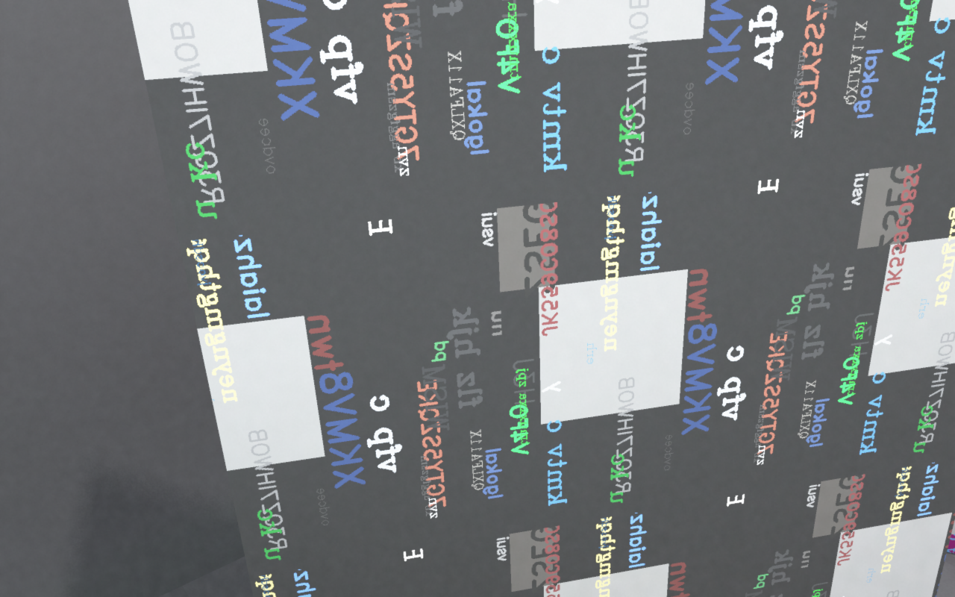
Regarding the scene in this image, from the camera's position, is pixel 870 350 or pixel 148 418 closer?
pixel 870 350

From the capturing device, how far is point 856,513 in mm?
220

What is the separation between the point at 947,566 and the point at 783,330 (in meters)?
0.188

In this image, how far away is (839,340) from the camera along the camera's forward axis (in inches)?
7.69

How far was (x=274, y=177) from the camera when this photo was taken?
154 millimetres

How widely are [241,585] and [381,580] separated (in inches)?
5.78

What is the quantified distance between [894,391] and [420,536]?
0.124 meters

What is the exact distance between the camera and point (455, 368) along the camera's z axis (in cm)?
17.8

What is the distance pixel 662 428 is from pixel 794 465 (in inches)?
1.60

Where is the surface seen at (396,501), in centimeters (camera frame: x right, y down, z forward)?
(-1.9, 4.7, 18.9)

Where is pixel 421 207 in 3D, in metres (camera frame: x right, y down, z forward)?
(-0.011, -0.018, 0.162)

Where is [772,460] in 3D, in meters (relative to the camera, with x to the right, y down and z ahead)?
(0.075, 0.041, 0.207)

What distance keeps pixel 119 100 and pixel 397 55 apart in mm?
214

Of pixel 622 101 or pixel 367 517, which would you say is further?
pixel 367 517

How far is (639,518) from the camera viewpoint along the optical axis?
20.6 centimetres

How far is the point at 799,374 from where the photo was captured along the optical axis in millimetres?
197

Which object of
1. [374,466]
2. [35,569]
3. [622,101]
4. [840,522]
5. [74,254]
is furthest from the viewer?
[35,569]

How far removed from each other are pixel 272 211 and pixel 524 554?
0.106 meters

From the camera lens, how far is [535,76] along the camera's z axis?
0.513 ft

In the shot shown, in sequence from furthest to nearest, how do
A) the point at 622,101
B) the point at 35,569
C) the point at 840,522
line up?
the point at 35,569 > the point at 840,522 > the point at 622,101

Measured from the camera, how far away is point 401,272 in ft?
0.548

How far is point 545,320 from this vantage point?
0.583 ft
